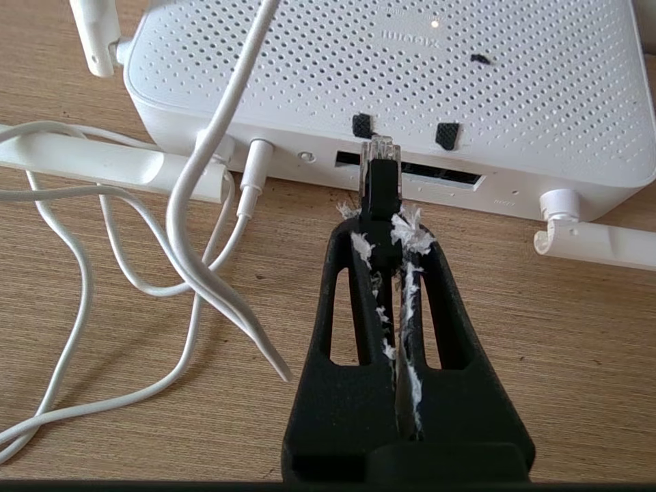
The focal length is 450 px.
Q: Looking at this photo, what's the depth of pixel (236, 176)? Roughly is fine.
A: It's roughly 19 centimeters from the lens.
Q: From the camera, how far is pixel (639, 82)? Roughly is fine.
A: It's about 18 centimeters away.
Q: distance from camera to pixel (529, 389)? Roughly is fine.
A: I'd estimate 16 centimeters.
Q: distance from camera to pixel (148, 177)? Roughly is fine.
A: 16 centimeters, roughly.
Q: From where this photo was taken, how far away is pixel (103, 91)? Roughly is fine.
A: Pixel (103, 91) sits about 20 centimeters away.
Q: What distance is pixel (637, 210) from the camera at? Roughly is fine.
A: About 20 centimeters.
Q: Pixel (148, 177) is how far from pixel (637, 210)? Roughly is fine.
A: 21 centimeters or so.
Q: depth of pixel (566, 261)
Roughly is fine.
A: Maybe 19 centimeters.
